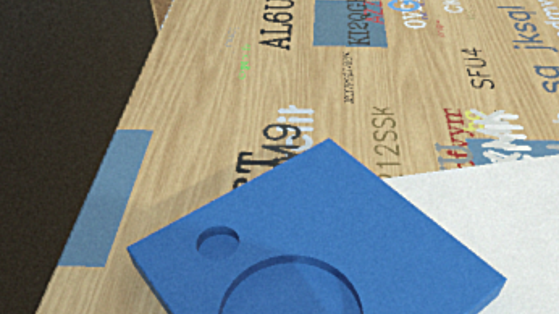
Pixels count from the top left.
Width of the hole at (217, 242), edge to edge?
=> about 16 millimetres
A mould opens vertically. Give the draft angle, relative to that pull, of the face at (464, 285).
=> about 90°
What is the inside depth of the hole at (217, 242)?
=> about 5 millimetres
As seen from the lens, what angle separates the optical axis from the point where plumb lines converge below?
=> about 47°
